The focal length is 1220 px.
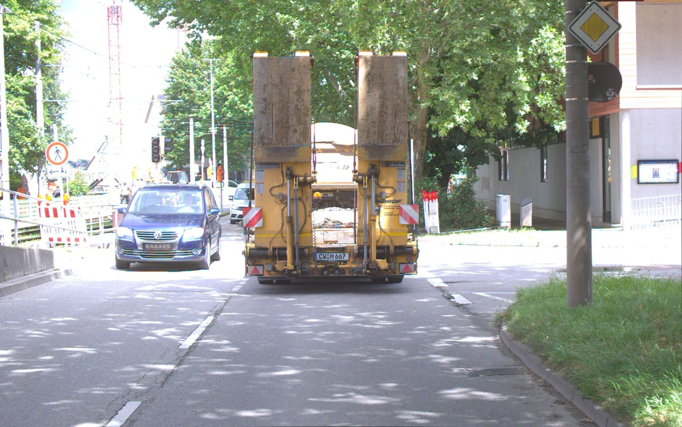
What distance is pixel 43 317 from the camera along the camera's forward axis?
573 inches

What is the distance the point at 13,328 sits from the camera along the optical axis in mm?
13390

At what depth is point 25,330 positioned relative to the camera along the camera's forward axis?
13.1 m

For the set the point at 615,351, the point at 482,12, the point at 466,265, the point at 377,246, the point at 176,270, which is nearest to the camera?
the point at 615,351

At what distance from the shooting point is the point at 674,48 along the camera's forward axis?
39207 millimetres

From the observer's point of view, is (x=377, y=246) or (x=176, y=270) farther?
(x=176, y=270)

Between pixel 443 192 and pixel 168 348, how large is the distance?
93.0ft

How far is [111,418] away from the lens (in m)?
8.26

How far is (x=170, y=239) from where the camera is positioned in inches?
908

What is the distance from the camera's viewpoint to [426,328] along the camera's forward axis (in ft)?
44.4

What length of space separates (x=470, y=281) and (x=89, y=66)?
140ft

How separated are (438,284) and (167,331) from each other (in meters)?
7.36

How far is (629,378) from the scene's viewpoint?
8.25 meters

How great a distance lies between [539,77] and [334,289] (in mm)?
16732

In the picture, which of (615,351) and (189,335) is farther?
(189,335)

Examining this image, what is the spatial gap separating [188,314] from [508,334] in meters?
4.23

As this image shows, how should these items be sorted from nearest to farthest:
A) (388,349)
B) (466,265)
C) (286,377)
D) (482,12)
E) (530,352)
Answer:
(286,377) → (530,352) → (388,349) → (466,265) → (482,12)

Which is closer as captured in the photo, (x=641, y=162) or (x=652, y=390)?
(x=652, y=390)

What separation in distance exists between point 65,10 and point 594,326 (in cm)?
5390

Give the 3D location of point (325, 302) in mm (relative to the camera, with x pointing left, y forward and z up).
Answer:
(177, 16776, -1284)

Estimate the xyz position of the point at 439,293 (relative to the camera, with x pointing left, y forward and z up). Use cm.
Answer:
(-150, 1804, -123)

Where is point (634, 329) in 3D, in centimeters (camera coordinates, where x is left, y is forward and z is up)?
(-253, 1040, -102)

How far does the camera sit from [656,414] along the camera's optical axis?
7.12 metres
